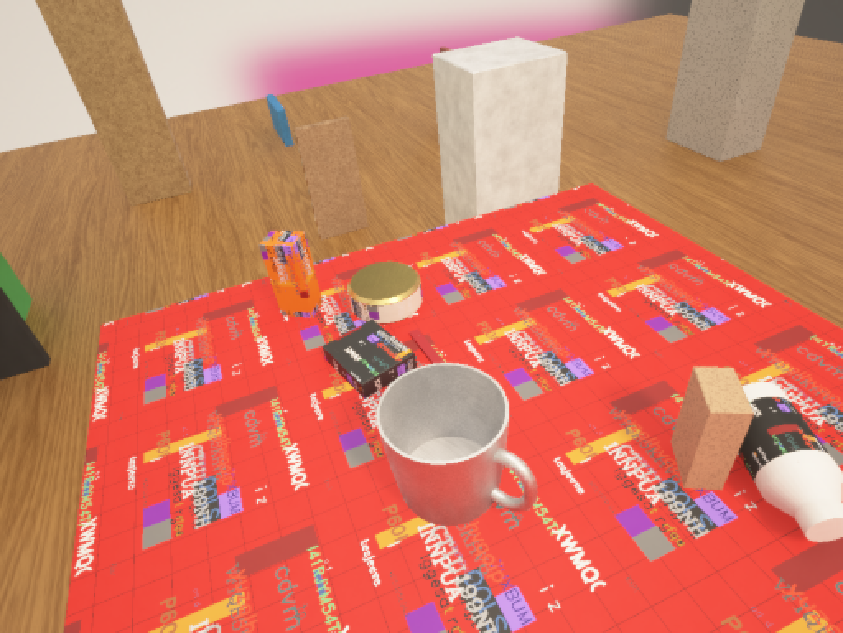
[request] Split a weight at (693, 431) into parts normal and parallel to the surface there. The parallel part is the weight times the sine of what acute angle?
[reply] 89 deg
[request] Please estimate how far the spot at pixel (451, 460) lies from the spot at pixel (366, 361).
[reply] 20 centimetres
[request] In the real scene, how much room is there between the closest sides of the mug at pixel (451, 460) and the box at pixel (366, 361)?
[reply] 8 centimetres
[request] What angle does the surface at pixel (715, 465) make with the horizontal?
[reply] 90 deg
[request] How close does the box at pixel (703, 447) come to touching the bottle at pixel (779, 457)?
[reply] 1 centimetre
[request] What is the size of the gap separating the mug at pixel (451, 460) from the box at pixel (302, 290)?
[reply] 23 centimetres
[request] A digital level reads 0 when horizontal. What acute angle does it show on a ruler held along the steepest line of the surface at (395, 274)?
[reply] 0 deg
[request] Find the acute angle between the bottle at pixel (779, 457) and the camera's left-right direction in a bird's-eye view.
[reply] 90 deg
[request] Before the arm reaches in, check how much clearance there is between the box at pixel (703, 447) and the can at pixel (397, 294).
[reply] 29 centimetres
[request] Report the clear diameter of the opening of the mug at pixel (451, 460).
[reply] 9 centimetres
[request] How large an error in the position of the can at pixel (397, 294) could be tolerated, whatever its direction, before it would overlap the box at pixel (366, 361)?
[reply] 1 centimetre
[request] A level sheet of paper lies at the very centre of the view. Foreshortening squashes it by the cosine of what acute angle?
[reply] 52 deg
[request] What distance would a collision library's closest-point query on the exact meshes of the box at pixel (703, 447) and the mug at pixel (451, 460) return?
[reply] 12 centimetres
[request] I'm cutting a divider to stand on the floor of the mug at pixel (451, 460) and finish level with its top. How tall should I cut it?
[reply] 8 centimetres
